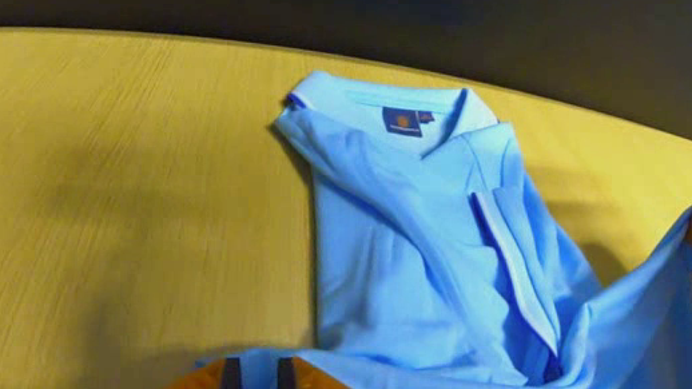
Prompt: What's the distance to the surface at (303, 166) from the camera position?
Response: That's 25.5 cm.

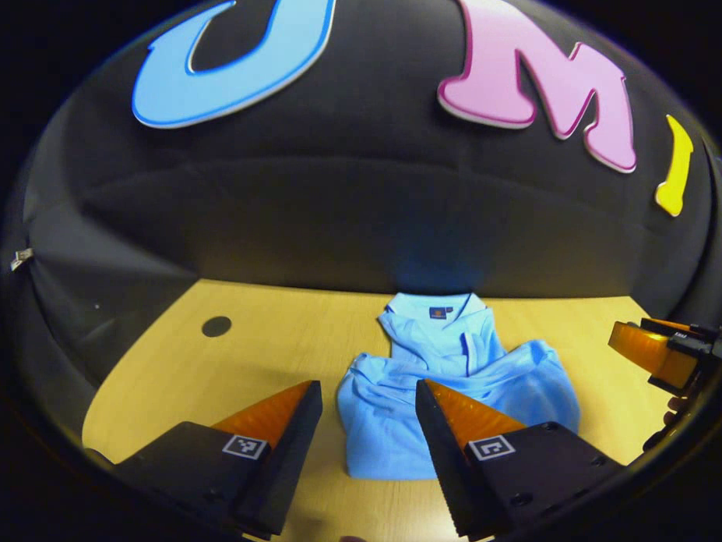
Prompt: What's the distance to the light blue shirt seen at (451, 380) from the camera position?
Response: That's 24.8 cm.

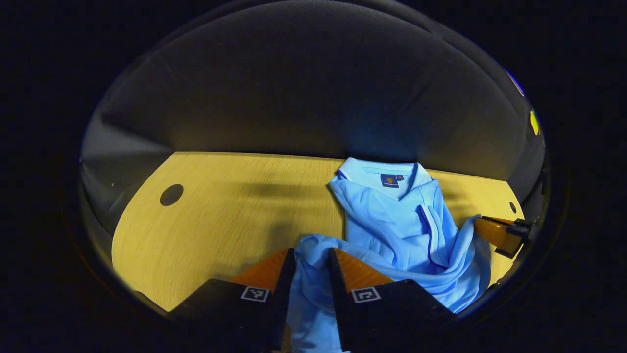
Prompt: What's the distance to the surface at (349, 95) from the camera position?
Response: That's 18.6 cm.

